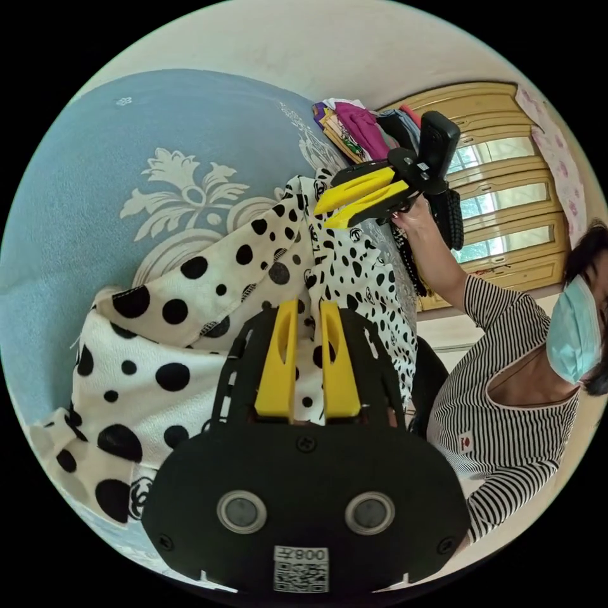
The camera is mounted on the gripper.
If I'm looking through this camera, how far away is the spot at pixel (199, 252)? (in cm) 17cm
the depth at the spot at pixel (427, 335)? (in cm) 236cm
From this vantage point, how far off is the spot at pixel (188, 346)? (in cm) 15cm
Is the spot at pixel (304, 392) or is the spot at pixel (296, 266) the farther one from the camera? the spot at pixel (296, 266)
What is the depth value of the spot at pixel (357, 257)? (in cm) 44cm
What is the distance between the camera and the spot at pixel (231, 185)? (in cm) 21cm
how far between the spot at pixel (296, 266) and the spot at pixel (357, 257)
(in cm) 22cm
